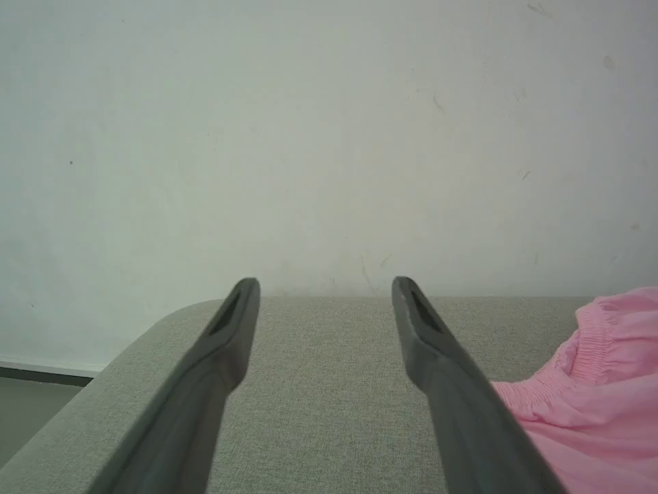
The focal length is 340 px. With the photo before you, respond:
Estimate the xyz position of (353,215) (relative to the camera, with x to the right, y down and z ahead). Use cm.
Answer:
(3.6, -4.9, 51.8)

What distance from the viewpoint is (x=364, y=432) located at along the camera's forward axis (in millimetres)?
246

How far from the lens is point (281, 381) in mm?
313

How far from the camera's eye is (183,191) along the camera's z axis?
559 mm

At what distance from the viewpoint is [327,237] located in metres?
0.544

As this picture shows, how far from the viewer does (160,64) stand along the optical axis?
0.475 metres

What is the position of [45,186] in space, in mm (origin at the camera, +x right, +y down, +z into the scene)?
(-521, -110, 608)

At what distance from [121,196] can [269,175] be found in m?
0.280

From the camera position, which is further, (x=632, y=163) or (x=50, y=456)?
(x=632, y=163)

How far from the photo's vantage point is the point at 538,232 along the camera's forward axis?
470mm

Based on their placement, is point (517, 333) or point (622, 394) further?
point (517, 333)

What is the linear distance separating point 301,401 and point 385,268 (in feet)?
0.990

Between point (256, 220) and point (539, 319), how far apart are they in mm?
417

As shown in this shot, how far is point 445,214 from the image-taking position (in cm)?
48.8

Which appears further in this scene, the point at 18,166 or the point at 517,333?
the point at 18,166

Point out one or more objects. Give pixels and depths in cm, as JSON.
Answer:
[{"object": "wall", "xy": [312, 137], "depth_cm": 47.9}]

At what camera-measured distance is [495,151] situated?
43.6 cm

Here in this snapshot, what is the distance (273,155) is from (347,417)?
37.3cm
